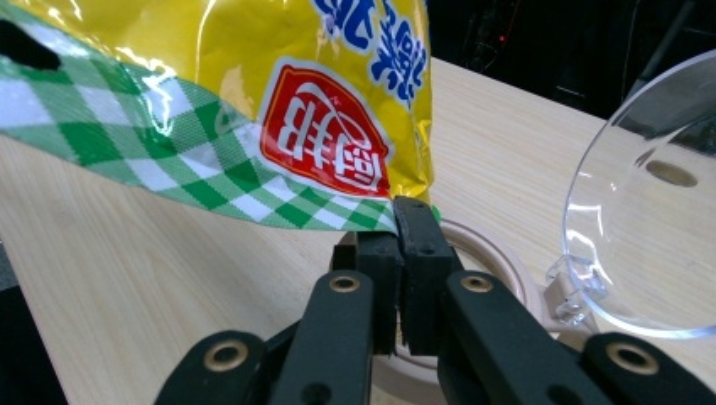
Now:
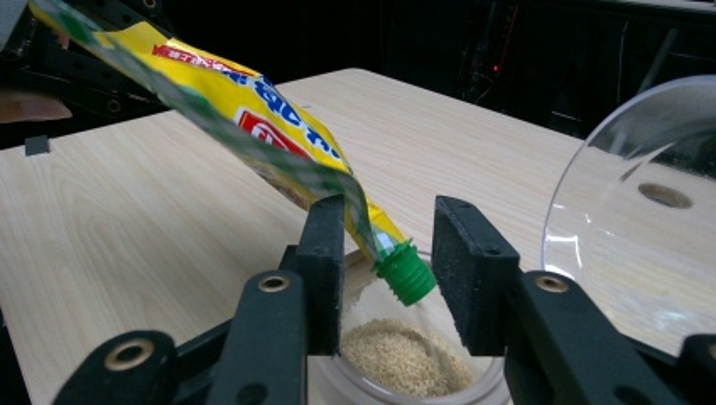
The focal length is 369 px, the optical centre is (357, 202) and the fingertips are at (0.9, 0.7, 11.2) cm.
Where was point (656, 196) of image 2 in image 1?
[662, 174]
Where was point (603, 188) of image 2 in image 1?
[622, 168]
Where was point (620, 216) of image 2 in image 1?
[635, 195]
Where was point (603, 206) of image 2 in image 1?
[622, 183]
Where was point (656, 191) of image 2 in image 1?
[664, 170]
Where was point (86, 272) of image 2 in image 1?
[94, 232]
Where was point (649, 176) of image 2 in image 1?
[664, 156]
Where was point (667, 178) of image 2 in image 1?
[679, 157]
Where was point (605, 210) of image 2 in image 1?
[623, 187]
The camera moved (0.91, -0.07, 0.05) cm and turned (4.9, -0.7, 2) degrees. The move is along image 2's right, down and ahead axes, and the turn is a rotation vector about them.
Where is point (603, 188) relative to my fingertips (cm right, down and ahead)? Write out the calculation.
In image 1: (622, 168)
Lens distortion: small
Corrected for the turn = (622, 168) rotated by (-4.9, 0.7, -2) degrees = (627, 190)
Parallax in x = 627 - 603 = 24 px
Pixels from centre = 627 - 357 = 270 px
Depth = (focal length × move right - pixels from centre × move ahead) / parallax = (369 × 0.91 - 270 × 0.05) / 24 = (335.79 - 13.5) / 24 = 322.29 / 24 = 13.4 cm
Right of the camera = (x - centre x) × depth / focal length = (603 - 357) × 13.4 / 369 = 8.9 cm
Down from the camera = (y - centre y) × depth / focal length = (188 - 202) × 13.4 / 369 = -0.5 cm
From the fingertips = (right, down, depth) - fingertips = (8.9, -0.5, 13.4) - (0.9, 0.7, 11.2) = (8.0, -1.2, 2.2) cm
Between the fingers? no
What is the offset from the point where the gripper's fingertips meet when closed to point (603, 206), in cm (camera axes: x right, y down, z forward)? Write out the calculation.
In image 1: (622, 183)
Lens distortion: small
Corrected for the turn = (622, 183) rotated by (-4.9, 0.7, -2) degrees = (628, 205)
Parallax in x = 628 - 603 = 25 px
Pixels from centre = 628 - 357 = 271 px
Depth = (focal length × move right - pixels from centre × move ahead) / parallax = (369 × 0.91 - 271 × 0.05) / 25 = (335.79 - 13.55) / 25 = 322.24 / 25 = 12.9 cm
Right of the camera = (x - centre x) × depth / focal length = (603 - 357) × 12.9 / 369 = 8.6 cm
Down from the camera = (y - centre y) × depth / focal length = (206 - 202) × 12.9 / 369 = 0.1 cm
From the fingertips = (right, down, depth) - fingertips = (8.6, 0.1, 12.9) - (0.9, 0.7, 11.2) = (7.7, -0.6, 1.7) cm
Between the fingers? no
